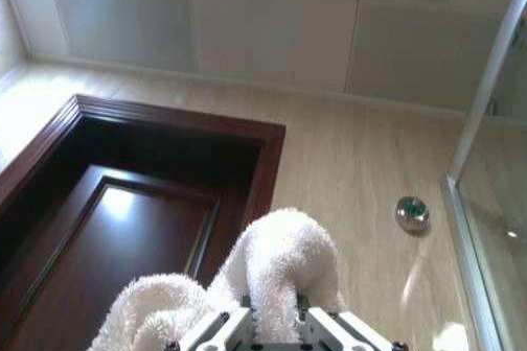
How wide do my fingers need to spread to hold the round chrome wall knob at (x=412, y=213), in meters? Format: JSON
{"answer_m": 0.092}

camera to the round chrome wall knob at (x=412, y=213) distance pls
[meters] Format: JSON
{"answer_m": 0.969}

How far off is the white towel at (x=281, y=258) from whoever took this picture, in meters? Format: JSON
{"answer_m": 0.207}

